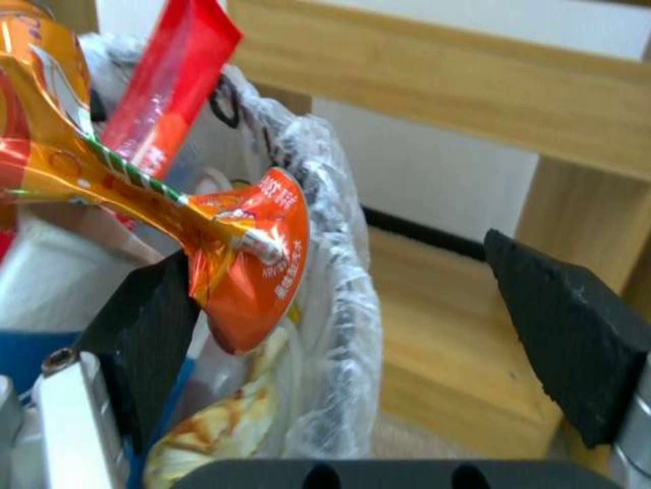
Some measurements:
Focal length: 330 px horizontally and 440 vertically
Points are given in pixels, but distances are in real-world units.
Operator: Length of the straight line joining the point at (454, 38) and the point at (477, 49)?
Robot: Best guess: 1.1in.
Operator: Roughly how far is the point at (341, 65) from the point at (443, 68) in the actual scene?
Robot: 4.9in
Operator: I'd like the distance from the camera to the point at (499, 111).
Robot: It's roughly 15.3in from the lens.
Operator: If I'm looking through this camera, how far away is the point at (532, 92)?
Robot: 14.8in from the camera.
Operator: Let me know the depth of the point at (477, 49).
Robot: Roughly 14.9in.
